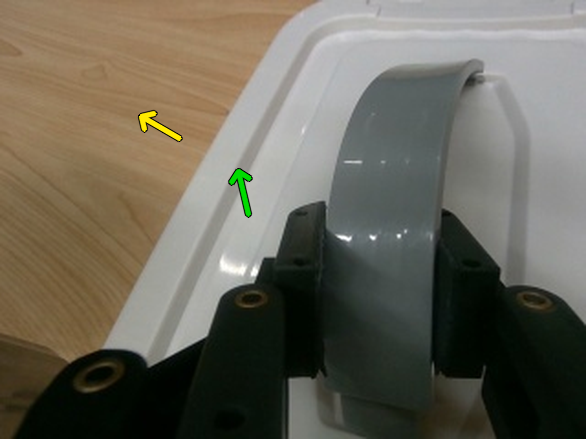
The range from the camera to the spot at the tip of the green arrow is 17.3 centimetres.
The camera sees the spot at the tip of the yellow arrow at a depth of 21.0 centimetres.
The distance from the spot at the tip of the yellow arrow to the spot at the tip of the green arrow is 7.2 centimetres.
